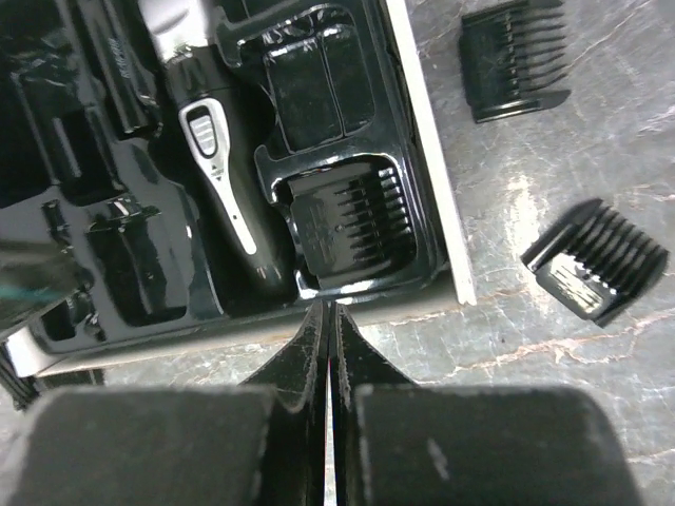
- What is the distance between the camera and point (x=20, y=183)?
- 9.4 inches
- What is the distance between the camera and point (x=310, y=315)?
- 5.0 inches
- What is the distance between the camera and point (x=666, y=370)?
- 8.0 inches
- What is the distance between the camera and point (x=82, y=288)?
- 9.3 inches
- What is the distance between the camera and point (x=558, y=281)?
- 8.0 inches
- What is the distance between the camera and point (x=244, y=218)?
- 7.9 inches
